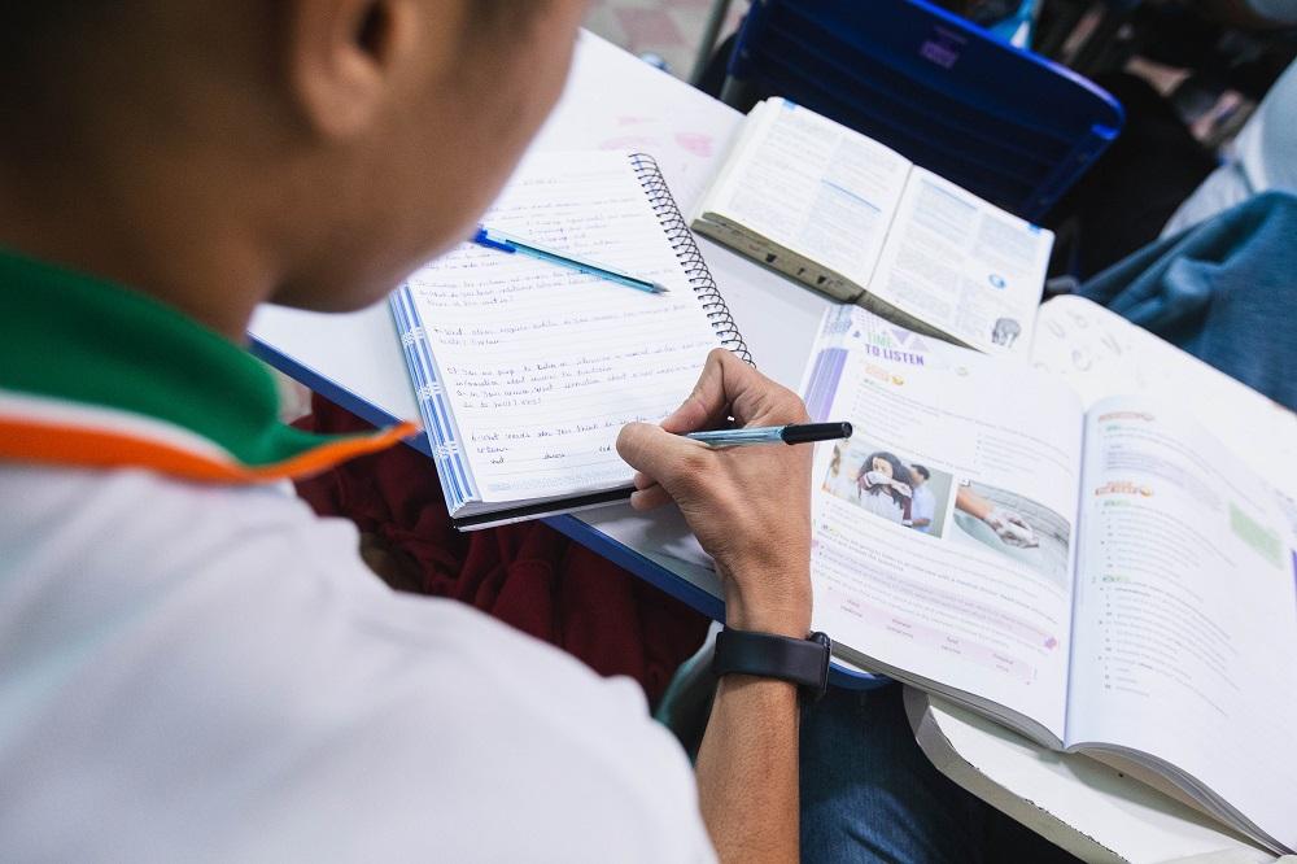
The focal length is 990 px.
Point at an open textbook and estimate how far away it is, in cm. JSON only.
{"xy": [877, 231], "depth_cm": 75.4}
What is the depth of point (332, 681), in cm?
29.2
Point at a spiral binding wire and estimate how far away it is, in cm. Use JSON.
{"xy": [688, 254], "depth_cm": 67.4}
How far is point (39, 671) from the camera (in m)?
0.275
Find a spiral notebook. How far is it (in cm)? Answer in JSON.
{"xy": [558, 337], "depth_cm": 60.0}
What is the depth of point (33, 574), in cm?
27.4
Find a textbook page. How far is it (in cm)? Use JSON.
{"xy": [952, 524], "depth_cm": 60.3}
